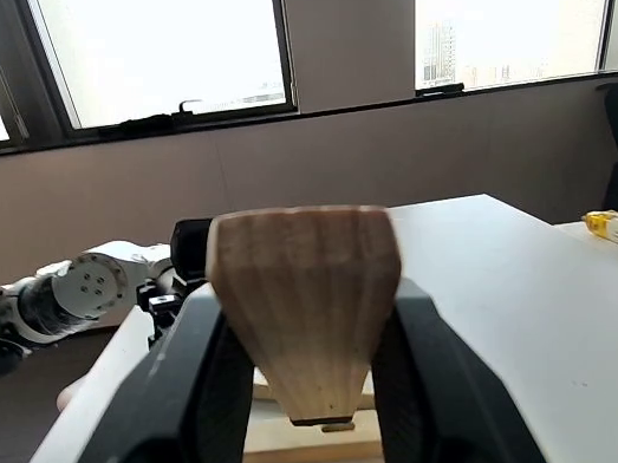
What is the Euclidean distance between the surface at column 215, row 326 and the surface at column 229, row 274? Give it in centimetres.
1.5 centimetres
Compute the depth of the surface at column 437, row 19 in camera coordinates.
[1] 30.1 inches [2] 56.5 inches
2
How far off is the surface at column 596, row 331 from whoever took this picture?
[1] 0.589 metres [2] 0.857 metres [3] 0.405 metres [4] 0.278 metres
3
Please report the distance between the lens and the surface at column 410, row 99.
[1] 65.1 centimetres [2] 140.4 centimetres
2
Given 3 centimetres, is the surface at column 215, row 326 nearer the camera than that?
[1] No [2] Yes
1
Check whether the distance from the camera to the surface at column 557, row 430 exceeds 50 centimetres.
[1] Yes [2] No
2
